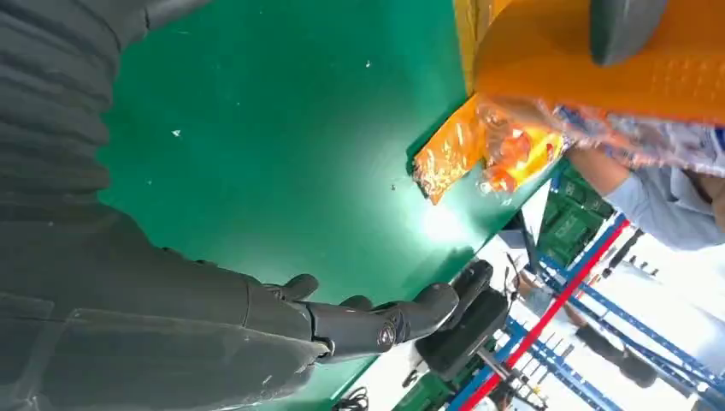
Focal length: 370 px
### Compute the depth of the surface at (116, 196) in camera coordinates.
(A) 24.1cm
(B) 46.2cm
A

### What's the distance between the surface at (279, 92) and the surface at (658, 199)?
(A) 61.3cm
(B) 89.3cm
B

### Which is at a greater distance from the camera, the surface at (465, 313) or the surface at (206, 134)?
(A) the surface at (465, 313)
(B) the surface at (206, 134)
A

